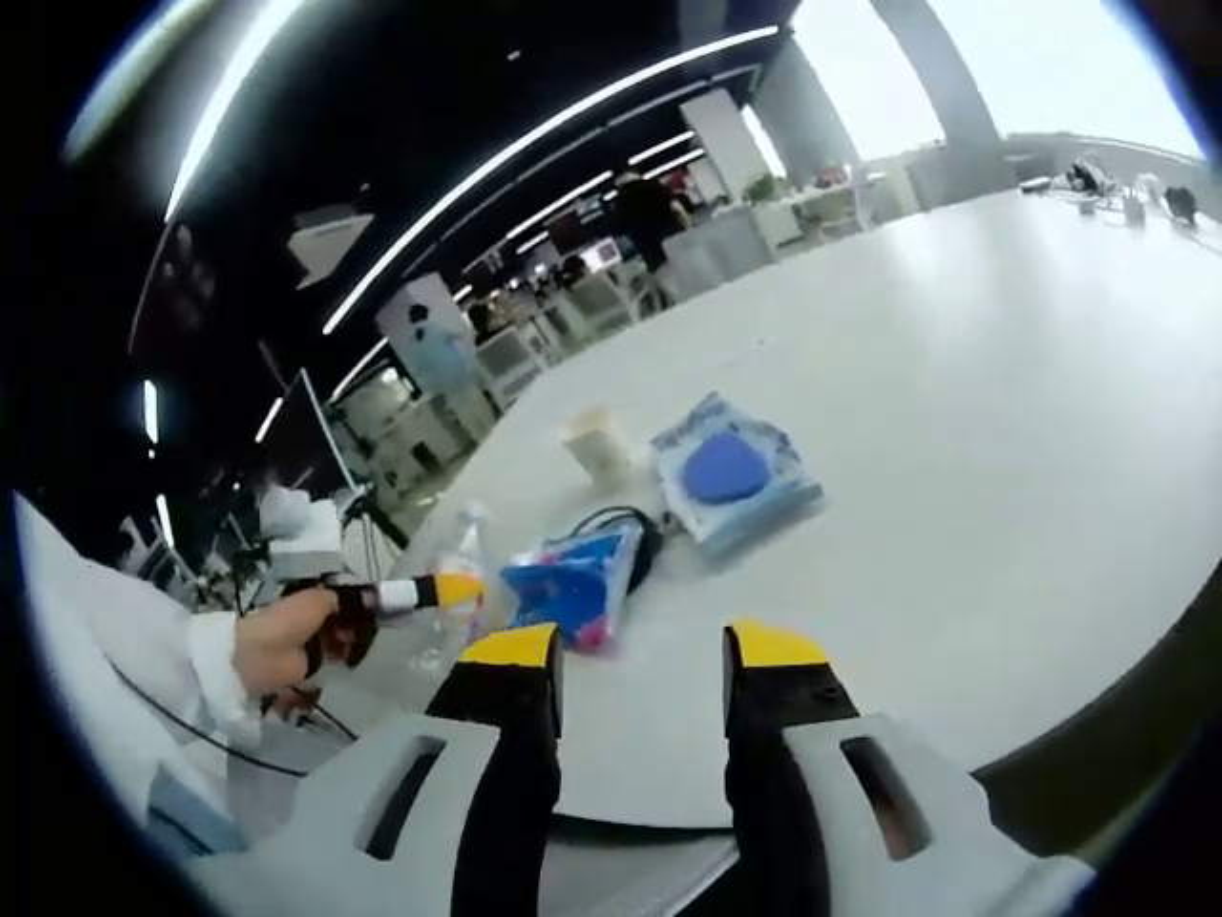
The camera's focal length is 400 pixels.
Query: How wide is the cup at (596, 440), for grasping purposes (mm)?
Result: It's about 60 millimeters across.
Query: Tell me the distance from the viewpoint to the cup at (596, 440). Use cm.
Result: The depth is 43.2 centimeters.
